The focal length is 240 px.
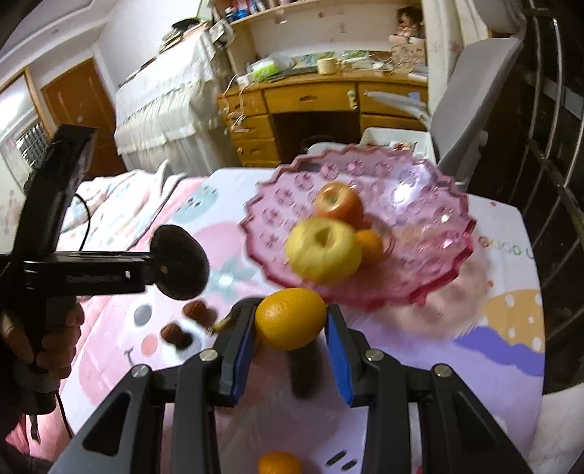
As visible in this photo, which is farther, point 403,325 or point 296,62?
point 296,62

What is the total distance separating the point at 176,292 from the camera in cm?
17.0

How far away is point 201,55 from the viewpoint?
109.0 centimetres

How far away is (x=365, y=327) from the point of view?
227 mm

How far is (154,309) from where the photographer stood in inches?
11.82

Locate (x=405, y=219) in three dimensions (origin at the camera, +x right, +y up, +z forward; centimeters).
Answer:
(15.9, 2.5, 30.4)

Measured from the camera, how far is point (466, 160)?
1.327ft

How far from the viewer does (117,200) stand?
0.95m

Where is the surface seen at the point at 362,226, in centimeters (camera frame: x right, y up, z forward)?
(9.7, 1.6, 31.5)

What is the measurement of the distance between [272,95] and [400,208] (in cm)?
106.5

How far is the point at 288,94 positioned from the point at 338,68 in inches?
11.40

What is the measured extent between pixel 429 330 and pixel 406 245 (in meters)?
0.11

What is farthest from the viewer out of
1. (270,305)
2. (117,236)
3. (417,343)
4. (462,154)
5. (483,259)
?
(117,236)

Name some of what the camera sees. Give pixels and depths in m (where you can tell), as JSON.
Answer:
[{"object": "apple", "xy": [338, 204], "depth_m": 0.285}, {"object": "mandarin", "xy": [368, 246], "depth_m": 0.247}, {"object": "small orange", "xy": [291, 318], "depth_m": 0.102}, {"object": "pink glass bowl", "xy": [435, 230]}, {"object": "yellow fruit", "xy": [322, 249], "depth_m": 0.211}]

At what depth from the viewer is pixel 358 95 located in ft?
2.91

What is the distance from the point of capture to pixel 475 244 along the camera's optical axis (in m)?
0.26

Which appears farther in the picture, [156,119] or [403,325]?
[156,119]

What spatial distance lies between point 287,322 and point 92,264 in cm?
10.9
